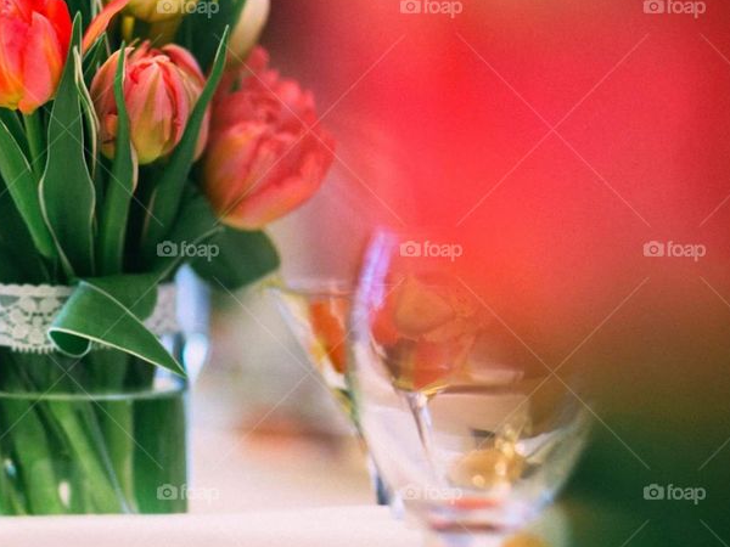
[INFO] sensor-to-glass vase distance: 0.682 metres
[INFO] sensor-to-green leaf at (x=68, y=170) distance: 0.649 metres
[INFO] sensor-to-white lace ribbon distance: 0.678 metres
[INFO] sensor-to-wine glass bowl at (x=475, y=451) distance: 0.631 metres
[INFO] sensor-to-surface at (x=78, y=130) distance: 0.642 metres
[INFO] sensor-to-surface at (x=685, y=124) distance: 0.870 metres
